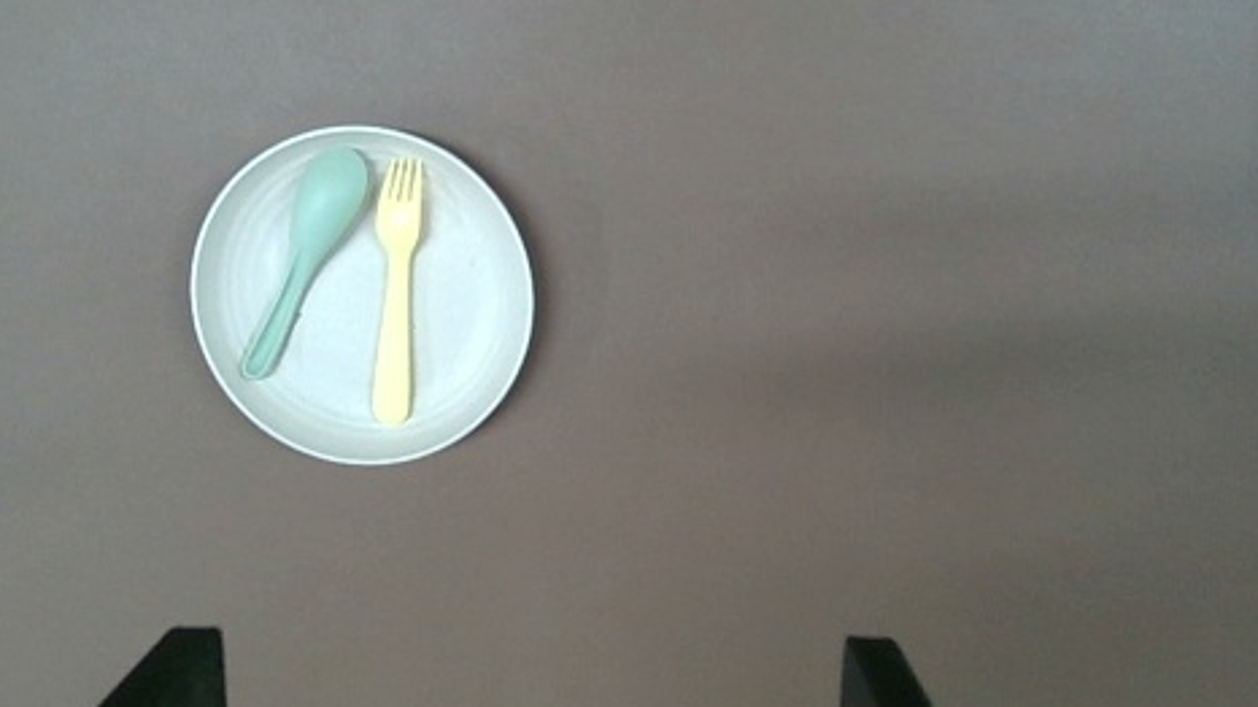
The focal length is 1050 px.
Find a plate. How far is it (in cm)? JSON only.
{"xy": [473, 292], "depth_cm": 62.3}
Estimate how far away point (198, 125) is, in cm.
61.4
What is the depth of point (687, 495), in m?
0.65
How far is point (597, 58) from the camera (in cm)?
60.1
